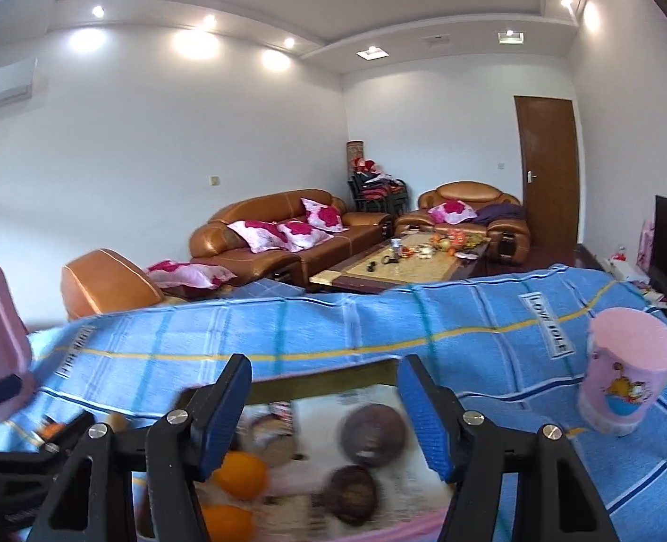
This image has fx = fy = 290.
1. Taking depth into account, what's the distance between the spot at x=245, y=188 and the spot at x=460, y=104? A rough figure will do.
roughly 310 cm
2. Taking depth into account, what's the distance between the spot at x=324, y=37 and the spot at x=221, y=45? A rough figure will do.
roughly 134 cm
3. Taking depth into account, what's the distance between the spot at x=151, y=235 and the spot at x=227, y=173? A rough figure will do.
roughly 98 cm
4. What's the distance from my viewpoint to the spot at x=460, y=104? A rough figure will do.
roughly 328 cm
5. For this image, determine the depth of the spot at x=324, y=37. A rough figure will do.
roughly 283 cm
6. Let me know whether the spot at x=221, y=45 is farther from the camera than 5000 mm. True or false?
false
